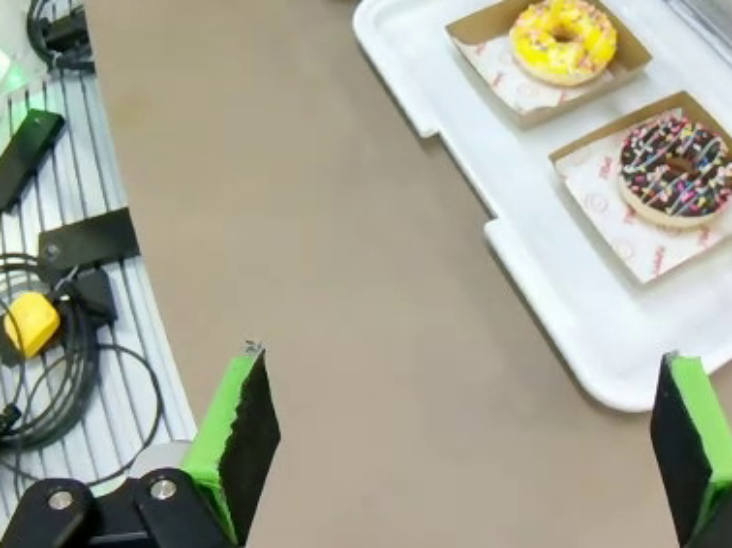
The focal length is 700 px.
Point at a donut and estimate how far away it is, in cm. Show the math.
Pixel: (564, 39)
Edge pixels: (512, 42), (616, 42)
Apparent size = 616 - 512 = 104 px
Real size ≈ 9.3 cm
Depth = focal length * real size / apparent size = 700 * 9.3 / 104 = 62.6 cm
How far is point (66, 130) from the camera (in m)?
0.842
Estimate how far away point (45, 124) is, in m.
0.826
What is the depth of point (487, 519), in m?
0.427
